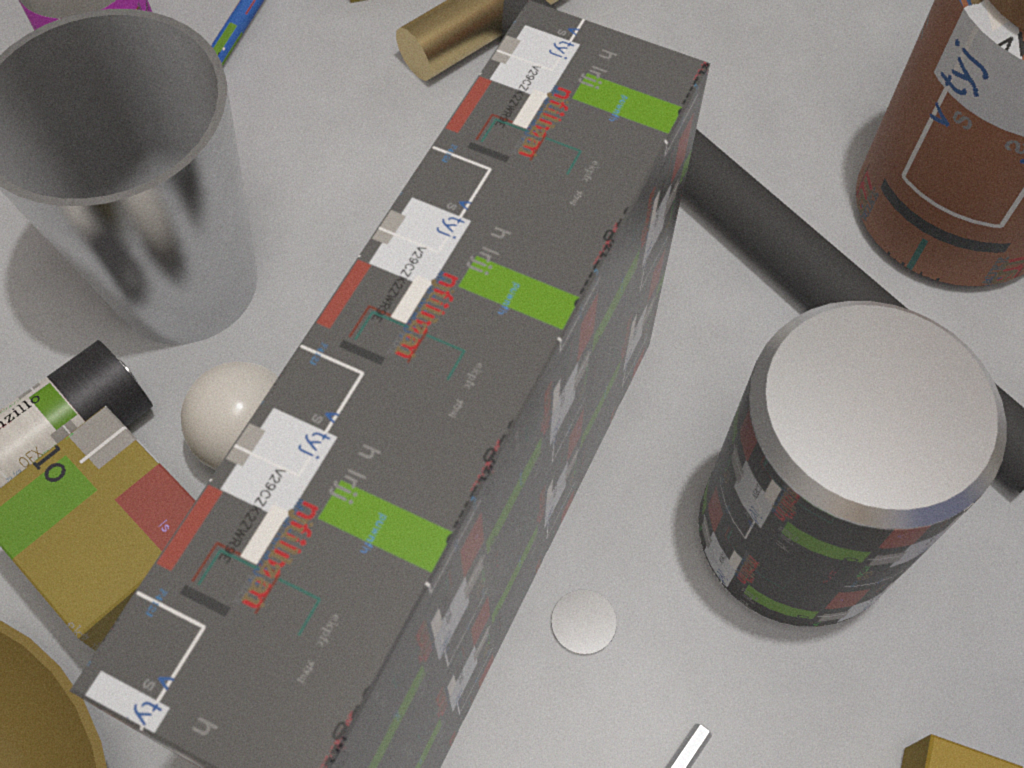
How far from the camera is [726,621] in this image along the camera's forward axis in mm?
396

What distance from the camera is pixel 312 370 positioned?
10.29 inches

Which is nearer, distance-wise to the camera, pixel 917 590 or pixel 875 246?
pixel 917 590

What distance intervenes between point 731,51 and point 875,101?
0.072 metres

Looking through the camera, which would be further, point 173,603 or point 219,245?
point 219,245

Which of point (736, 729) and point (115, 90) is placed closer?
point (736, 729)

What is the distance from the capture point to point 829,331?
32.5cm

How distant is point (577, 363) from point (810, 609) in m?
0.137

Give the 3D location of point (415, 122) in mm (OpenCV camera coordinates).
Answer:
(-45, -121, 506)

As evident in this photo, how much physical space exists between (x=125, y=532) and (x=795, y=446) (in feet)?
0.711

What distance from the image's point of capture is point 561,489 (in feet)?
1.231

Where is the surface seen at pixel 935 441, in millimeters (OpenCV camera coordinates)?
(120, 16, 309)

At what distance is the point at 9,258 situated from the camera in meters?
0.472

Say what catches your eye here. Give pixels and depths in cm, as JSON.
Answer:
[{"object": "coin", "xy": [583, 622], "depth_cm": 39.4}, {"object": "cup", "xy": [119, 135], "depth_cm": 42.8}]

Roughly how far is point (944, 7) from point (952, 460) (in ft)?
0.559

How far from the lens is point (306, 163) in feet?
1.624

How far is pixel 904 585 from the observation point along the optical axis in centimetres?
40.2

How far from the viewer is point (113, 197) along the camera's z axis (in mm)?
348
